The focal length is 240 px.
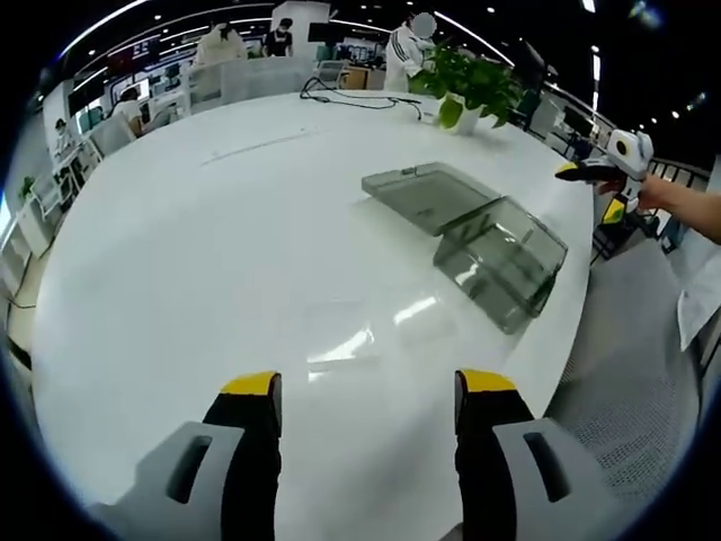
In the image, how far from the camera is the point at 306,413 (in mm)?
132

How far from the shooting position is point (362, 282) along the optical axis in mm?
207

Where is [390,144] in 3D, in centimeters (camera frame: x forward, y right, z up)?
(43.2, 4.9, 25.0)

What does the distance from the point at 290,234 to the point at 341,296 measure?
9.0 centimetres

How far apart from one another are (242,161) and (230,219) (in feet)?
0.527

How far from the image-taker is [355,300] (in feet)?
0.636

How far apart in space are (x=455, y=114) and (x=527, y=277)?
0.531 meters

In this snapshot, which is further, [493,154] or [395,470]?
[493,154]

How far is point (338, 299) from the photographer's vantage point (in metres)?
0.192

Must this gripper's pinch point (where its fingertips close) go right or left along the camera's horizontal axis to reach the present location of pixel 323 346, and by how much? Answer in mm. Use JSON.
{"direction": "left", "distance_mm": 34}

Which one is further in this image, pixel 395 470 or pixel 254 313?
pixel 254 313

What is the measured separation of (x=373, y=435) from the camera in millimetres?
128

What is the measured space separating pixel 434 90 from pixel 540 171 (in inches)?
16.61

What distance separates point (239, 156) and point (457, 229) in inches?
14.73

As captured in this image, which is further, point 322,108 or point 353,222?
point 322,108

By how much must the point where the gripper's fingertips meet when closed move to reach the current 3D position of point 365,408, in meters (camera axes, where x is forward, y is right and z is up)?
(0.024, -0.004, -0.035)

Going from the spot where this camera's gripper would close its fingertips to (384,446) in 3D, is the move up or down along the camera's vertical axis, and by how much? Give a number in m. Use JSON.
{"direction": "down", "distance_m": 0.058}

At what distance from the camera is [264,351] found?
155 mm

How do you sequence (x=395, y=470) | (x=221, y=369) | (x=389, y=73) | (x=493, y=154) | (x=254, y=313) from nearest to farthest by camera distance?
1. (x=395, y=470)
2. (x=221, y=369)
3. (x=254, y=313)
4. (x=493, y=154)
5. (x=389, y=73)

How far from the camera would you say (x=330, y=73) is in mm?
2068

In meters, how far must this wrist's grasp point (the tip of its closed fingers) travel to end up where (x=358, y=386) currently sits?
0.042

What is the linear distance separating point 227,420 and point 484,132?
1.038m

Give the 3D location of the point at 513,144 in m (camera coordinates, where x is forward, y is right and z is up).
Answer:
(0.728, 0.595, 0.501)

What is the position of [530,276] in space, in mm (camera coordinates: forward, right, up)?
(241, 201, -10)

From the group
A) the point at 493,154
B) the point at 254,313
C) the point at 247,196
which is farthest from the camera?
the point at 493,154

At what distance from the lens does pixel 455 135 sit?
1.911ft

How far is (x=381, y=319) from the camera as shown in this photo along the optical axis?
7.30 inches
